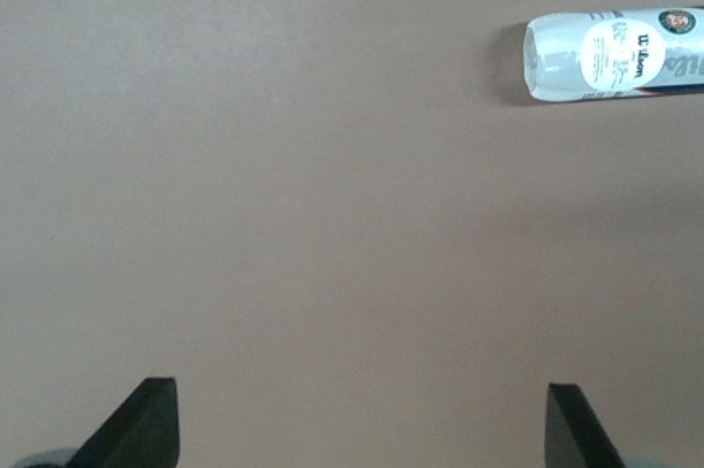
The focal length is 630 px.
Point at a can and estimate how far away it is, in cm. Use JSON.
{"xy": [582, 55], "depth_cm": 51.4}
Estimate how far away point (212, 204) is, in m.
0.60
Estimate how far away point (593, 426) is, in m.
0.13
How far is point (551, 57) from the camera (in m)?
0.51
